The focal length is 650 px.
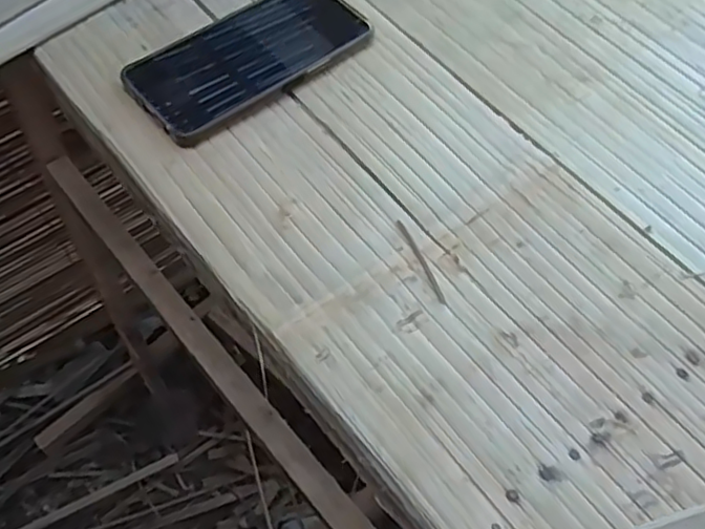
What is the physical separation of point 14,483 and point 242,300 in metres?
0.928

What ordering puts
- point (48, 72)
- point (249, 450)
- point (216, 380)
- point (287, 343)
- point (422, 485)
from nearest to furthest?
1. point (422, 485)
2. point (287, 343)
3. point (48, 72)
4. point (216, 380)
5. point (249, 450)

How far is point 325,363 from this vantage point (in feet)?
1.156

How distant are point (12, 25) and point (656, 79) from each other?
45.5 centimetres

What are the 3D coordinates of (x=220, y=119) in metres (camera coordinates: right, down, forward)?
(-0.086, -0.095, 0.431)

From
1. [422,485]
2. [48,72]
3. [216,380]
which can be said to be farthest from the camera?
[216,380]

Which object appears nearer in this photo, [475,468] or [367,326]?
[475,468]

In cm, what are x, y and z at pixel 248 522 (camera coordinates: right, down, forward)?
(-17.4, 42.9, 107.7)

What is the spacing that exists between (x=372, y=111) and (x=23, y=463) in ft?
3.117

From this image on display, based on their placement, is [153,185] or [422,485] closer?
[422,485]

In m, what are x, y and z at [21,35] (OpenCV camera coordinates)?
(-0.230, -0.159, 0.456)

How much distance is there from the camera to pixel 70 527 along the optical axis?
103.7cm

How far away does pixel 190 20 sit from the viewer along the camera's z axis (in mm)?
499

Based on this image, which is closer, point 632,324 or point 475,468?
point 475,468

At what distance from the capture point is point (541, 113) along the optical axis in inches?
18.15

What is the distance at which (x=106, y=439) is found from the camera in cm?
115.3

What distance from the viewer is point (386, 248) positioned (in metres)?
0.393

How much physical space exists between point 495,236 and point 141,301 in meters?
0.924

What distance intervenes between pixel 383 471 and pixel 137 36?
347 millimetres

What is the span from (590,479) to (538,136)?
0.748ft

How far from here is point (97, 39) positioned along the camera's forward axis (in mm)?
471

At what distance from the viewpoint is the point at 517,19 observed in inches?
19.56

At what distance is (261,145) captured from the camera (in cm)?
43.1
